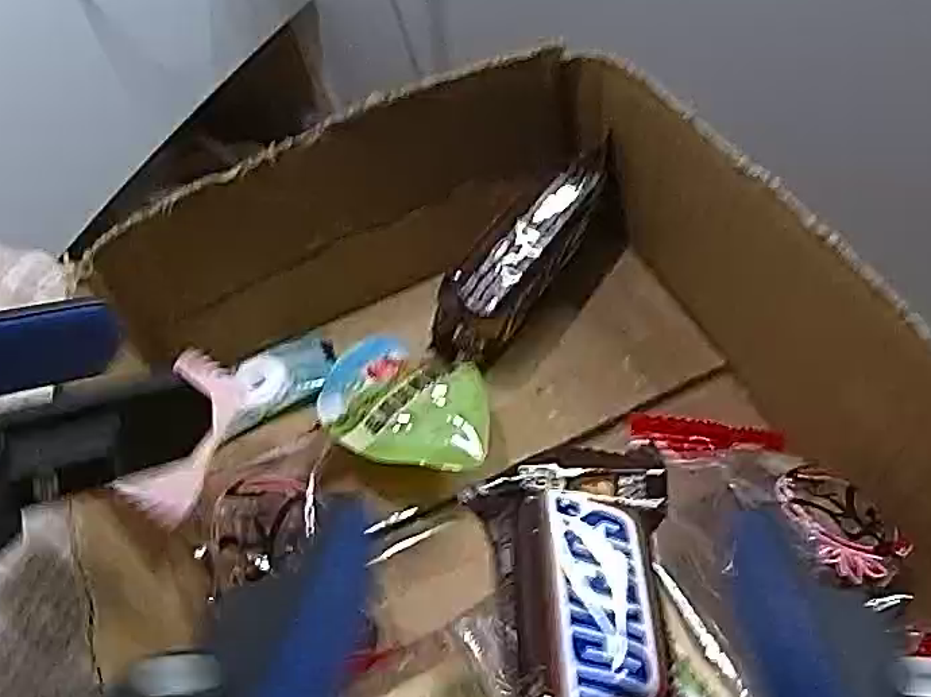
Looking at the picture, what's the actual width of the green packet @ (x=429, y=411) (cm)? Tell me briefly.
The width across the green packet @ (x=429, y=411) works out to 3.6 cm.
Not the pixel distance, the real one: how far is the green packet @ (x=429, y=411) from the cardboard box @ (x=729, y=302) (cm)? Tell me briefly.
The 3D distance between the green packet @ (x=429, y=411) and the cardboard box @ (x=729, y=302) comes to 8.4 cm.
Find the depth of the cardboard box @ (x=729, y=302). I need it in cm. Tell me briefly.
Relative to the camera, the cardboard box @ (x=729, y=302) sits at a depth of 22.0 cm.
